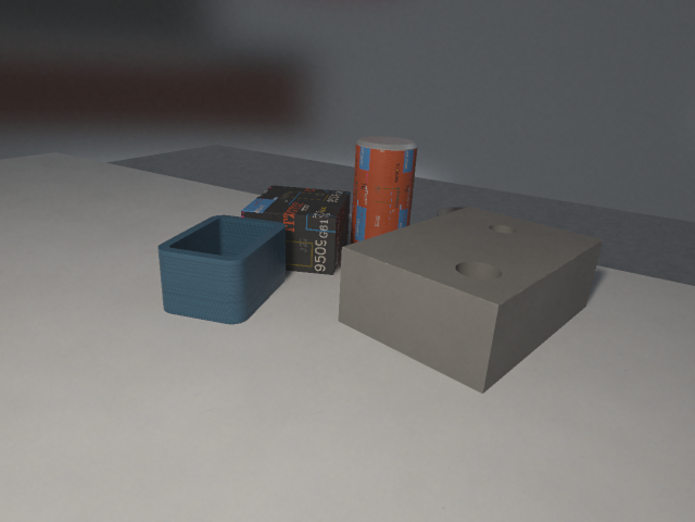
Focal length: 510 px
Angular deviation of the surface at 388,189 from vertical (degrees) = 0°
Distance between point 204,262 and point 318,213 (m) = 0.143m
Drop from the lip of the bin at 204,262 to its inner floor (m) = 0.046m
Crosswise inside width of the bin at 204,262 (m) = 0.059m
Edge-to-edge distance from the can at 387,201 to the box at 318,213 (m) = 0.005m
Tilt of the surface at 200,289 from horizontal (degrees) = 90°
